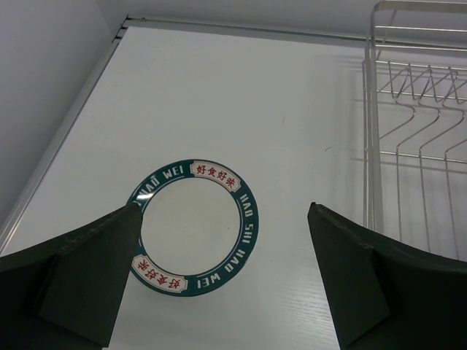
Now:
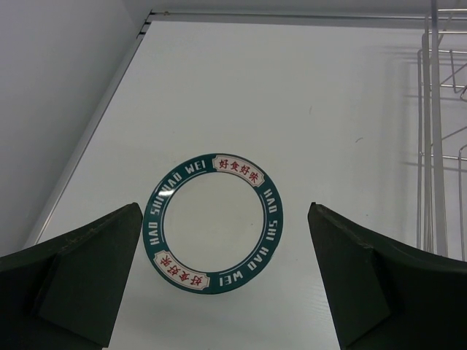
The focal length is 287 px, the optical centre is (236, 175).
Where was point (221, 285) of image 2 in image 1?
[199, 287]
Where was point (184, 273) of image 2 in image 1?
[162, 276]
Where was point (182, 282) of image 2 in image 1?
[159, 285]
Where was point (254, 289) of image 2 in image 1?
[231, 290]
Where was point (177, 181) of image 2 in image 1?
[155, 186]
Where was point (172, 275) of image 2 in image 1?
[150, 279]
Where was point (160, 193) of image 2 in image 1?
[137, 197]
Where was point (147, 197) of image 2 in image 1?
[125, 201]
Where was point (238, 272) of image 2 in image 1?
[215, 274]
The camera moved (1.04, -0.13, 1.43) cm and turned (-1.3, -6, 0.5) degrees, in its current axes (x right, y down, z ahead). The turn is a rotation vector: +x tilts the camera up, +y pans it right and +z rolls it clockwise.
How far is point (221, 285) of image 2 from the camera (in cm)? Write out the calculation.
Match in image 1: (199, 287)
Lens distortion: small
With the camera's turn undone = (199, 287) rotated by (1.3, 6, -0.5) degrees = (230, 279)
Shift in x = 230 − 221 = 9 px, too small to triangulate
Depth by eye ≈ 32.8 cm
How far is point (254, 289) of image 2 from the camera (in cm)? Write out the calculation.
Match in image 1: (231, 290)
Lens distortion: small
With the camera's turn undone = (231, 290) rotated by (1.3, 6, -0.5) degrees = (262, 283)
Shift in x = 262 − 254 = 8 px, too small to triangulate
Depth by eye ≈ 32.3 cm
